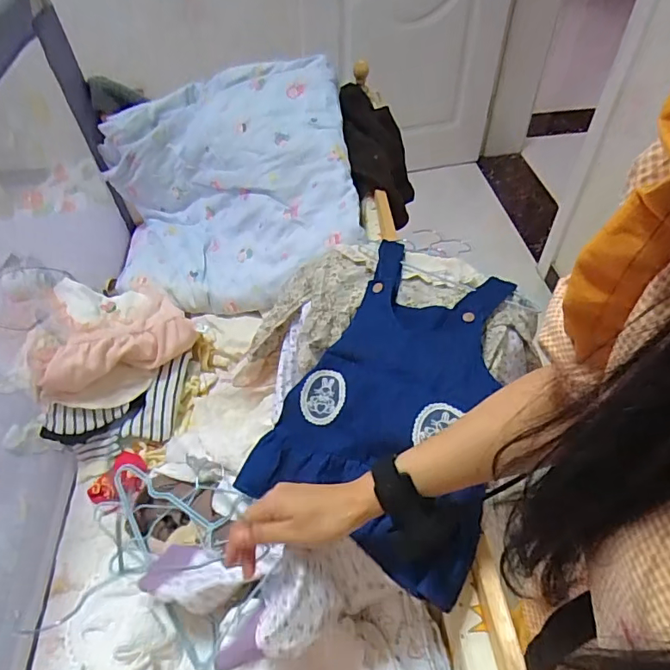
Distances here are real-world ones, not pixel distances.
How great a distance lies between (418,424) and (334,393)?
0.13 metres

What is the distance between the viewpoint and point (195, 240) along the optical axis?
3.559 feet

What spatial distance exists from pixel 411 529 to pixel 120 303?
67.5cm

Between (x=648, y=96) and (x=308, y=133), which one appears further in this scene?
(x=648, y=96)

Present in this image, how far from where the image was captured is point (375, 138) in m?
1.03

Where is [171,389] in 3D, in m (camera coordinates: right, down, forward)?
(-0.286, 0.096, 0.886)

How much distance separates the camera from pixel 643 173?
0.748 feet

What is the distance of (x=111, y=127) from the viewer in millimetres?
1052

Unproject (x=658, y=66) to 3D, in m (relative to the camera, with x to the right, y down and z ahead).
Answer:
(0.798, -0.662, 1.246)

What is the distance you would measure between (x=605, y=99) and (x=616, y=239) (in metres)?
1.44

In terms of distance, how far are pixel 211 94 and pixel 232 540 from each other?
90.1cm

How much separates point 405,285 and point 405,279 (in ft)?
0.04

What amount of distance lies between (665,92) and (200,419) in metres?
1.43

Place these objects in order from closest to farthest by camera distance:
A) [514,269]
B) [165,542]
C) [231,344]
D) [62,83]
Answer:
[165,542], [231,344], [62,83], [514,269]

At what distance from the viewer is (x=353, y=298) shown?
726mm

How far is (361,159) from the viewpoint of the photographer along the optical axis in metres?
0.97

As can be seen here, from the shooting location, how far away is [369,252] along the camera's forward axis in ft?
2.54

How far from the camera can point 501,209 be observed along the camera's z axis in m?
2.05

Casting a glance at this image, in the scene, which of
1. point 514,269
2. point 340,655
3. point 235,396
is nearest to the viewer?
point 340,655

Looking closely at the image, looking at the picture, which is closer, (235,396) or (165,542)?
(165,542)

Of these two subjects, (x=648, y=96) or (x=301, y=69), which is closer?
(x=301, y=69)

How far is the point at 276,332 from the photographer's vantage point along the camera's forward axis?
0.77m

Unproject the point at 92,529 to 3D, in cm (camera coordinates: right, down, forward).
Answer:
(-37.6, 30.1, 78.2)
